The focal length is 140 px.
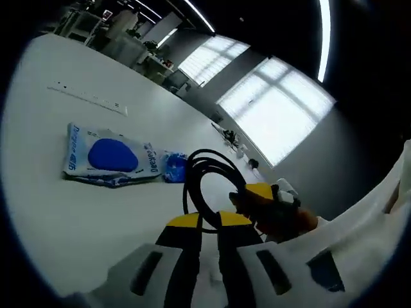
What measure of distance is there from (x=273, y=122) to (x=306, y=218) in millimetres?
2266

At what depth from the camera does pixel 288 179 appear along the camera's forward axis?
1.864 metres

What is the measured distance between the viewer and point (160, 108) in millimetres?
610

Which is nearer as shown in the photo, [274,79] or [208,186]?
[208,186]

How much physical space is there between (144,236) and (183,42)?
6.113 meters

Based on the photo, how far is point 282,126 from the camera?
2054mm

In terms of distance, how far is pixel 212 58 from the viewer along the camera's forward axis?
3.156m

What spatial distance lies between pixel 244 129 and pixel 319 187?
1.682 meters

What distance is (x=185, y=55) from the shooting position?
3.763m

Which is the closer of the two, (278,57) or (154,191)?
(154,191)

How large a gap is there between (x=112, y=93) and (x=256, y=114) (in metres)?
2.365

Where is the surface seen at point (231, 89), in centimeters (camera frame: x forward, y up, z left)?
(262.1, 132.7, -45.7)

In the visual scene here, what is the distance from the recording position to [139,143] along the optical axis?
0.963 feet

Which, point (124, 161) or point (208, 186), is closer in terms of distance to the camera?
point (124, 161)

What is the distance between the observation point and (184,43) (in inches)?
158.19

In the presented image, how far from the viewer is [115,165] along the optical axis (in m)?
0.204

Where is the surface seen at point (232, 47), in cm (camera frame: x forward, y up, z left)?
(288.4, 291.9, -63.7)
